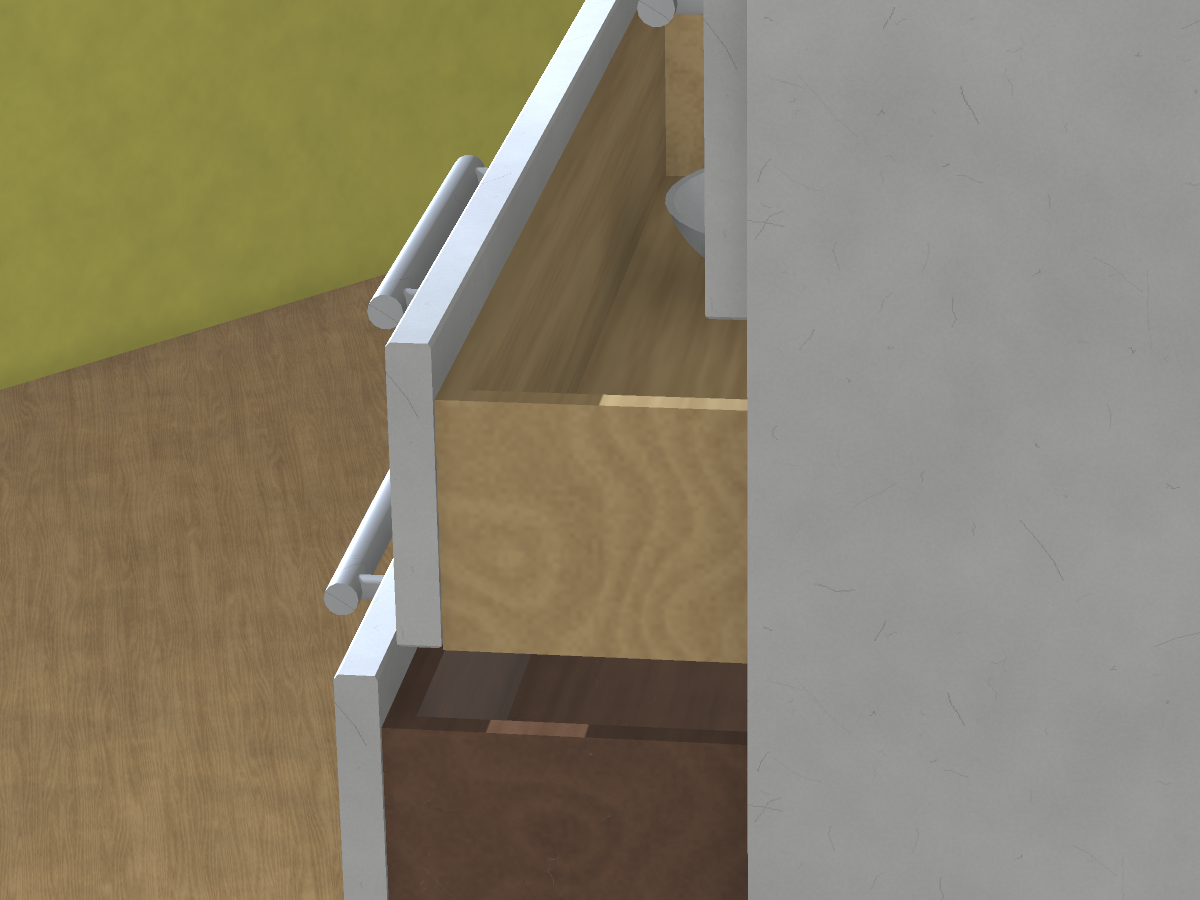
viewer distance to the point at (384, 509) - 114.6 centimeters
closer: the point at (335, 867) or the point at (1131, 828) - the point at (1131, 828)
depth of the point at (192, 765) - 324.3 centimeters
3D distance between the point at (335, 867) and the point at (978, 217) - 225.8 centimeters
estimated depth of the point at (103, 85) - 417.1 centimeters
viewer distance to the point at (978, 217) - 85.9 centimeters
